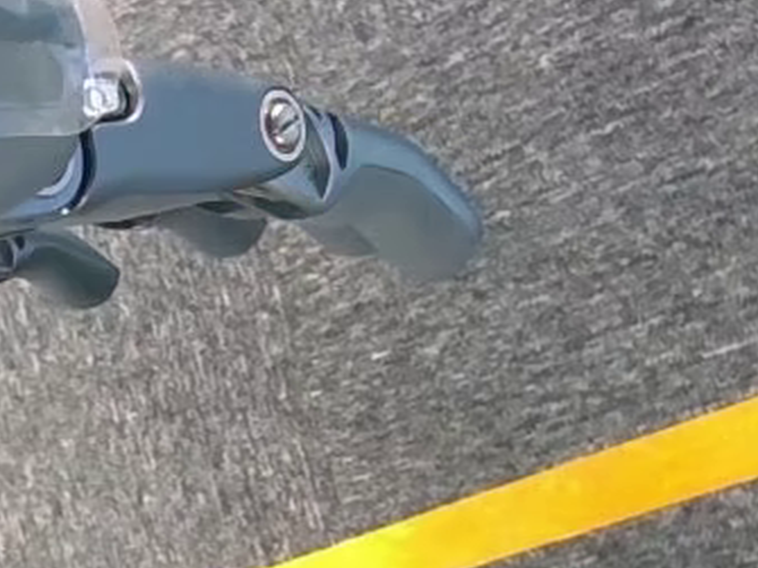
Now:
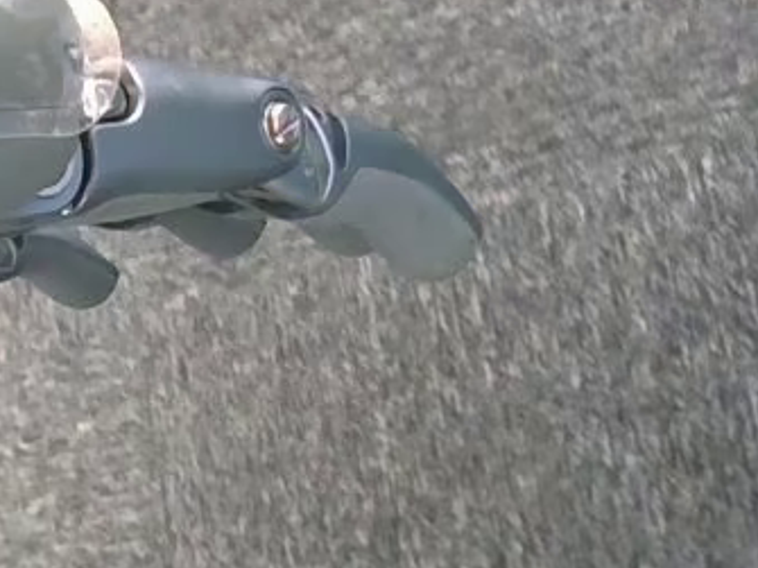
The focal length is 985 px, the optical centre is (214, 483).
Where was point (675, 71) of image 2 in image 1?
out of view
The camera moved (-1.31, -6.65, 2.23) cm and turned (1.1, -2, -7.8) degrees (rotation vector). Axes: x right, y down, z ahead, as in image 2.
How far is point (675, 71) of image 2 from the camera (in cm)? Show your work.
In image 1: out of view, so can't triangulate
Estimated depth ≈ 32.0 cm
